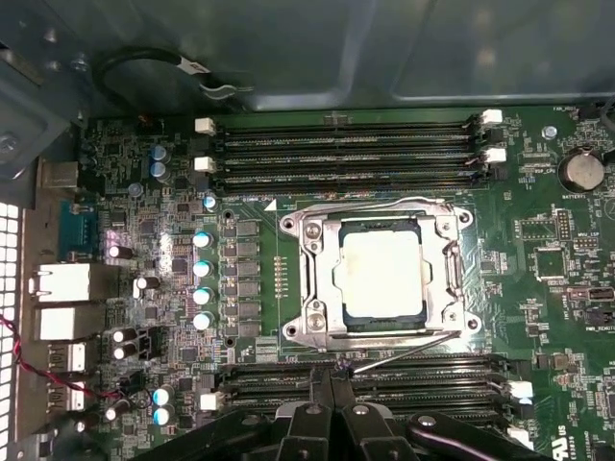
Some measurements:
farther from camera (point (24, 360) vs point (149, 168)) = point (149, 168)
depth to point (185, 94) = 19.2 cm
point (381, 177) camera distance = 20.6 cm
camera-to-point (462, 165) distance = 20.5 cm
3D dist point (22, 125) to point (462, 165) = 20.1 cm
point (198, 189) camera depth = 18.9 cm
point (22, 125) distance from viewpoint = 13.9 cm
